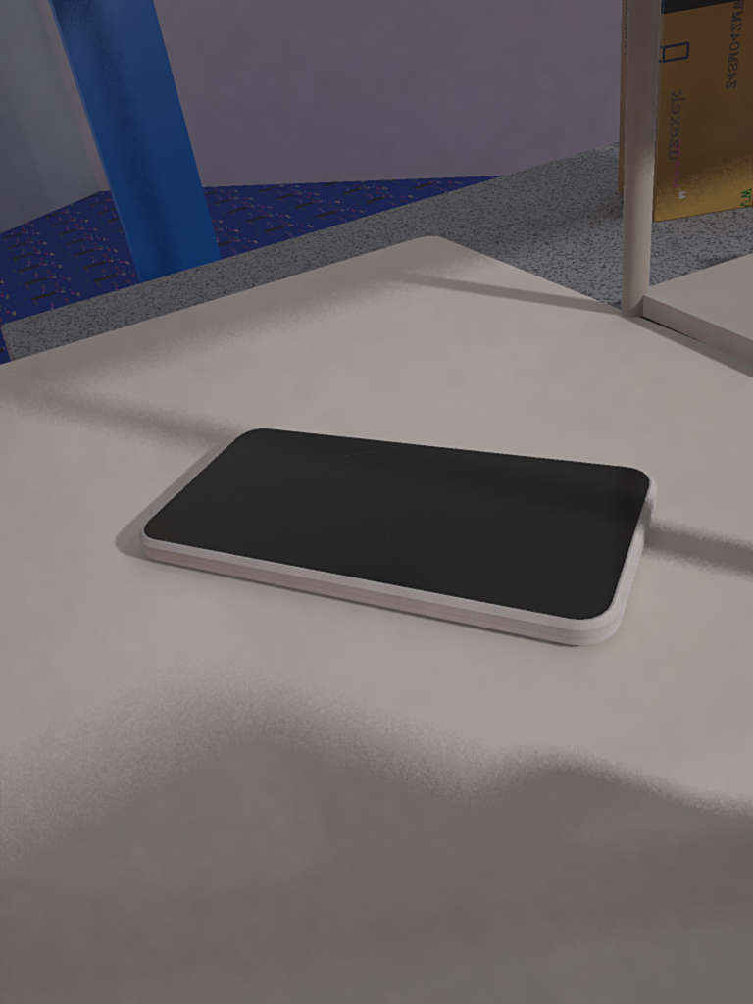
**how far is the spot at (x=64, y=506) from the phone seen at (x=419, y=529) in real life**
13.5 centimetres or so.

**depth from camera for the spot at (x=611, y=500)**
22.4 centimetres, roughly.

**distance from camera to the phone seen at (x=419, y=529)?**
The camera is 22.7 centimetres from the phone seen at (x=419, y=529).

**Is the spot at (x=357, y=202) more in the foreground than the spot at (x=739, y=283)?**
nope

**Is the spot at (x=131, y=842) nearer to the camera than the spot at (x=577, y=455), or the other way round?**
Looks like the spot at (x=131, y=842).

